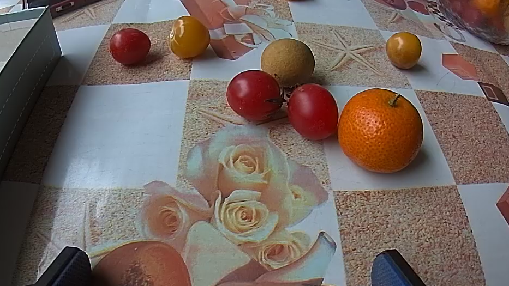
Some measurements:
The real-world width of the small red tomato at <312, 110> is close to 2.2 centimeters.
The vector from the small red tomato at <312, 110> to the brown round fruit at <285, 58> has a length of 3.5 centimeters.
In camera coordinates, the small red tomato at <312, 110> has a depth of 14.1 centimeters.
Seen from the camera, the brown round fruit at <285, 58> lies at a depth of 15.9 centimeters.
